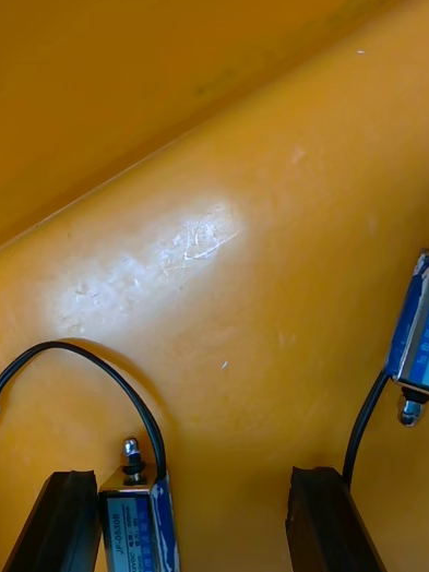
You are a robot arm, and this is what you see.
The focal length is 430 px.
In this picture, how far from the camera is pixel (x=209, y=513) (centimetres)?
11.3 centimetres
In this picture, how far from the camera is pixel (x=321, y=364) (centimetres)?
10.7 centimetres
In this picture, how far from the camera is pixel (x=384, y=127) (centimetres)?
10.2 centimetres
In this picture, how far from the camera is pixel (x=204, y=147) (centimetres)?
11.0 centimetres
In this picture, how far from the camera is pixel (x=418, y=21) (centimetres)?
10.0 centimetres
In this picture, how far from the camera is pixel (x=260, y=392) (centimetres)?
10.9 centimetres
